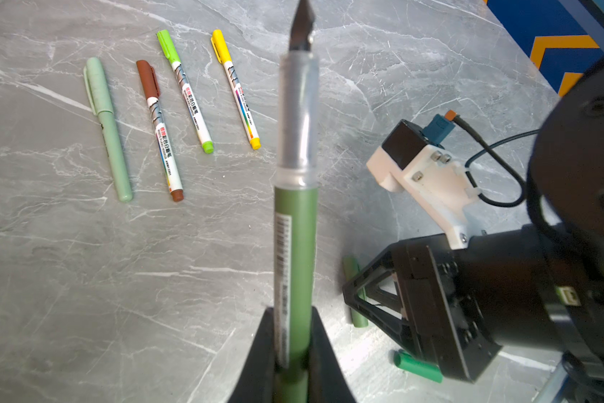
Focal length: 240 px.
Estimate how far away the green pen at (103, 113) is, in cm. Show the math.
Physical span ≈ 13.6 cm
Edges: (89, 58), (125, 201)
Apparent span = √((125 - 89)² + (201 - 58)²) = 147 px
Depth = focal length × physical span / apparent span = 240 × 13.6 / 147 = 22.2 cm
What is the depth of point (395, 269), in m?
0.165
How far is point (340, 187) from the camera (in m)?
0.261
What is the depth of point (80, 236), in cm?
19.2
